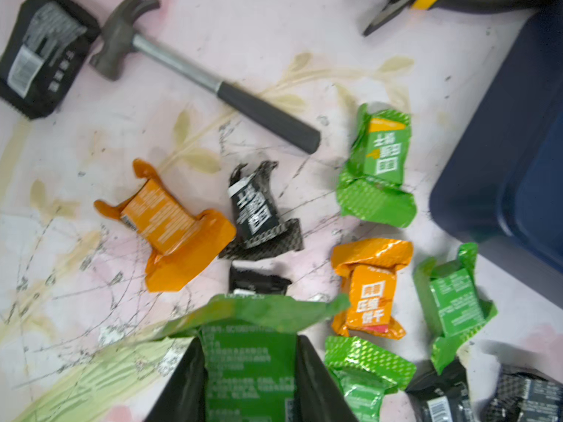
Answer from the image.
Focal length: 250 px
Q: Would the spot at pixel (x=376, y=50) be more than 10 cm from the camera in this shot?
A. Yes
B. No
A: A.
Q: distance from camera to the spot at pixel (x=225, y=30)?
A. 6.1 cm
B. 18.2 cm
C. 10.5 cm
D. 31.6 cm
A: B.
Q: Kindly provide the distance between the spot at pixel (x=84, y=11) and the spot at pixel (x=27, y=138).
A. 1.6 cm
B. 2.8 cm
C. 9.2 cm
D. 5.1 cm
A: C.
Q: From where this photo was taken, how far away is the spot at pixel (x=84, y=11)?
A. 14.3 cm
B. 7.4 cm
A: A.
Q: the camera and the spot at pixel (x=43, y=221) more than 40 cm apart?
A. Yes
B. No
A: B.
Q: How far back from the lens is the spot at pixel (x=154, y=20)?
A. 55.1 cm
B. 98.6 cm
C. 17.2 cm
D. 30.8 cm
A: C.
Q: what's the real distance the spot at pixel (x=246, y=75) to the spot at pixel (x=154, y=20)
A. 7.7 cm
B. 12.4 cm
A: A.
